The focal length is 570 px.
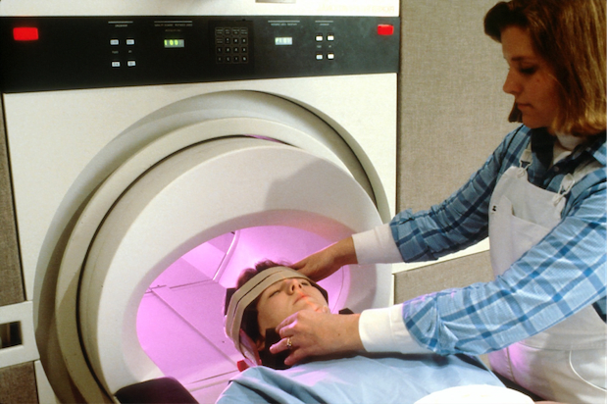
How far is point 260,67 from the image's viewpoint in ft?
3.49

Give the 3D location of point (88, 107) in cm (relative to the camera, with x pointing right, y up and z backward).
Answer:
(-35, 15, -93)

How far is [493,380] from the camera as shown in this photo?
1.00 meters

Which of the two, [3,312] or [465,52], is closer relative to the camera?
[3,312]

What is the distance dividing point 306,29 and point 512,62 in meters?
0.40

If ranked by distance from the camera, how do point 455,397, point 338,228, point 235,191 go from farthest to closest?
1. point 338,228
2. point 235,191
3. point 455,397

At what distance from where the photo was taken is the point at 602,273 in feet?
2.70

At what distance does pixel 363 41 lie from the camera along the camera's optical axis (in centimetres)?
118

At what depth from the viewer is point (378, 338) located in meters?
0.97

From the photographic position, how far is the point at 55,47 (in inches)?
35.3

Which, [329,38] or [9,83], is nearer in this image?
[9,83]

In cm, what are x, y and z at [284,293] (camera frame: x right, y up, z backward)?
(-4, -19, -120)

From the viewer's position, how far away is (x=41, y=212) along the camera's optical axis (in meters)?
0.93

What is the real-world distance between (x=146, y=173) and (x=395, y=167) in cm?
56

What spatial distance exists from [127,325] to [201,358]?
0.39 metres

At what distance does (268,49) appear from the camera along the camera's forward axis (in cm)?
107

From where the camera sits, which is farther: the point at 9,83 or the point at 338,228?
the point at 338,228

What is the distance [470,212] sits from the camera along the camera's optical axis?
3.85ft

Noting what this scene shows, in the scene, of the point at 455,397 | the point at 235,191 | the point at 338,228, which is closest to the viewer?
the point at 455,397

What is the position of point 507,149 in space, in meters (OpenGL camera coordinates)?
(0.39, 0.10, -1.10)

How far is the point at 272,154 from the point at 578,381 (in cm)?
64

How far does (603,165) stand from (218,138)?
25.4 inches

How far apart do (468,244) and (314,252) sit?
0.35 m
